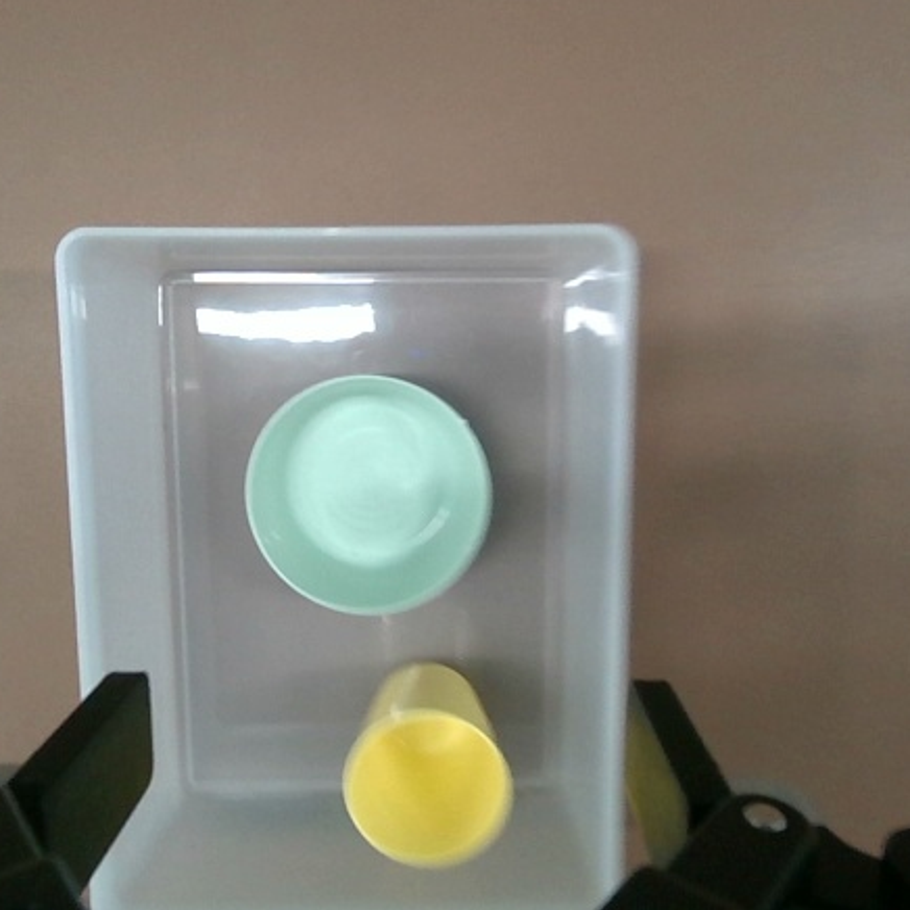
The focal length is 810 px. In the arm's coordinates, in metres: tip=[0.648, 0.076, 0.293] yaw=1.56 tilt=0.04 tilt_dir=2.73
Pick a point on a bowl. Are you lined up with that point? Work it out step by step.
Bowl: at (368, 493)
Going straight down, the gripper lands at: (418, 502)
Offset right in the image: about -0.027 m
Offset up in the image: about 0.006 m
Image right, in the arm's axes = (cos(yaw), sin(yaw)) = (cos(1.56), sin(1.56)) = (0.011, 1.000)
Image up, in the arm's axes = (-sin(yaw), cos(yaw)) = (-1.000, 0.011)
Move = offset right * image right + offset up * image up = -0.027 * (0.011, 1.000) + 0.006 * (-1.000, 0.011) = (-0.006, -0.027) m
Goal = tip + move = (0.648, 0.076) + (-0.006, -0.027) = (0.642, 0.049) m
Distance to move = sqrt((-0.006)^2 + (-0.027)^2) = 0.028 m
Lined up (within 0.02 m)? 0.028 >= 0.02, so no
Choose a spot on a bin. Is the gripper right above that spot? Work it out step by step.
Bin: at (343, 243)
Going straight down, the gripper lands at: (418, 502)
Offset right in the image: about -0.029 m
Offset up in the image: about 0.131 m
Image right, in the arm's axes = (cos(yaw), sin(yaw)) = (cos(1.56), sin(1.56)) = (0.011, 1.000)
Image up, in the arm's axes = (-sin(yaw), cos(yaw)) = (-1.000, 0.011)
Move = offset right * image right + offset up * image up = -0.029 * (0.011, 1.000) + 0.131 * (-1.000, 0.011) = (-0.131, -0.028) m
Goal = tip + move = (0.648, 0.076) + (-0.131, -0.028) = (0.517, 0.048) m
Distance to move = sqrt((-0.131)^2 + (-0.028)^2) = 0.134 m
Lined up (within 0.02 m)? 0.134 >= 0.02, so no
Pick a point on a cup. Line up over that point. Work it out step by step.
Cup: at (426, 775)
Going straight down, the gripper lands at: (418, 502)
Offset right in the image: about 0.003 m
Offset up in the image: about -0.139 m
Image right, in the arm's axes = (cos(yaw), sin(yaw)) = (cos(1.56), sin(1.56)) = (0.011, 1.000)
Image up, in the arm's axes = (-sin(yaw), cos(yaw)) = (-1.000, 0.011)
Move = offset right * image right + offset up * image up = 0.003 * (0.011, 1.000) + (-0.139) * (-1.000, 0.011) = (0.139, 0.001) m
Goal = tip + move = (0.648, 0.076) + (0.139, 0.001) = (0.787, 0.077) m
Distance to move = sqrt(0.139^2 + 0.001^2) = 0.139 m
Lined up to begin with (within 0.02 m)? 0.139 >= 0.02, so no
